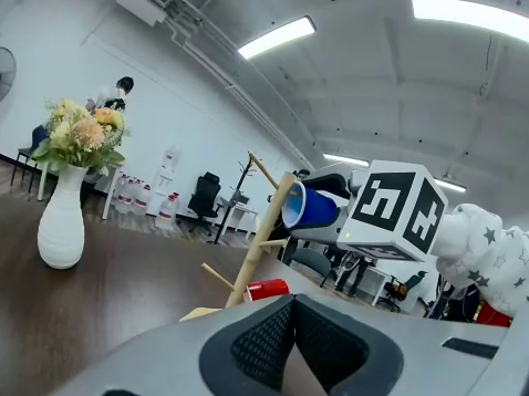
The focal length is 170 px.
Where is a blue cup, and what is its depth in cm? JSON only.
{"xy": [304, 207], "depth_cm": 23.2}
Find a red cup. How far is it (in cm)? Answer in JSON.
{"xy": [258, 290], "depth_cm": 26.1}
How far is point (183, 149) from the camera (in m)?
2.584
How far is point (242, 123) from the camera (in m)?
3.325
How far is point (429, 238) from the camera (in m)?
0.125
